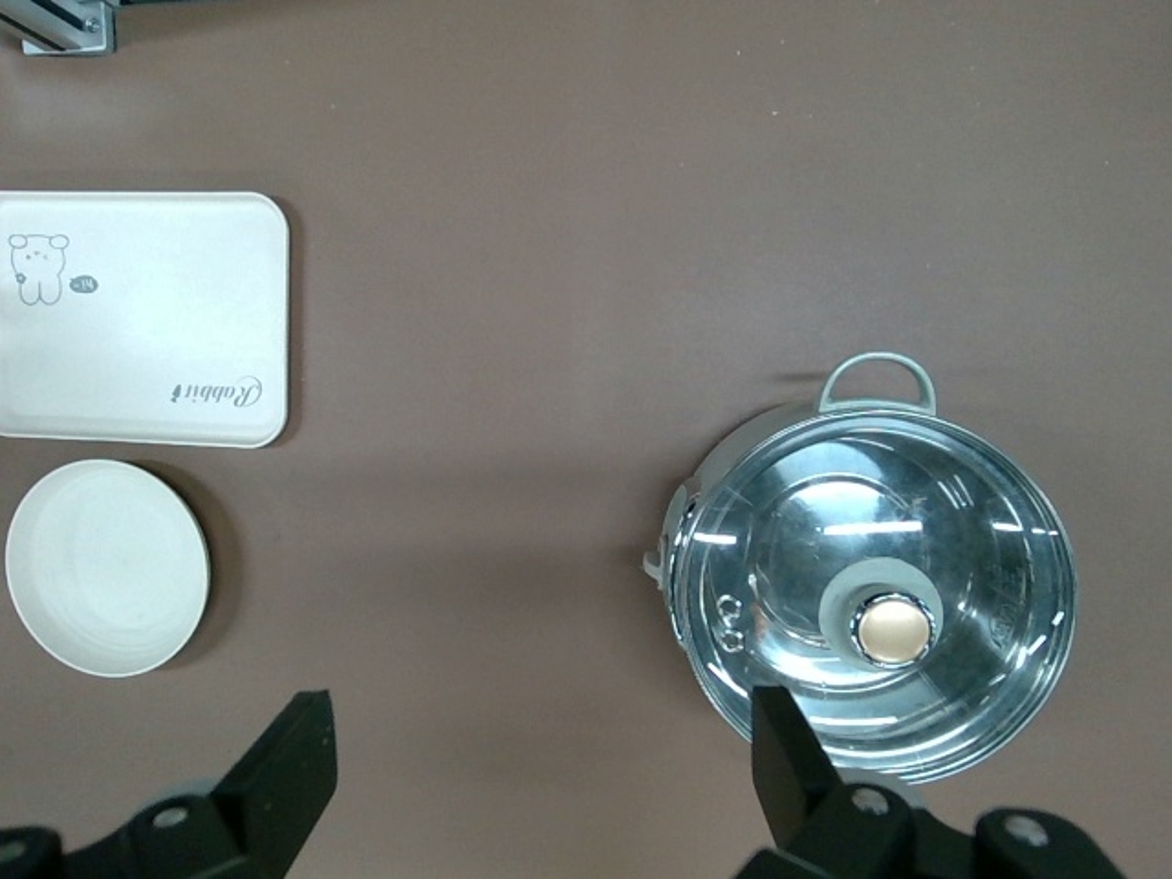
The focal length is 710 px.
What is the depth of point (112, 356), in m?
0.636
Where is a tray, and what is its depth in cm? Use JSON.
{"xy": [143, 301], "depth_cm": 62.8}
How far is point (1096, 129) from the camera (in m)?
0.525
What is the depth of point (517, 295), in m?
0.590
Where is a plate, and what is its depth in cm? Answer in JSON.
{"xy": [107, 550], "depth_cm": 64.9}
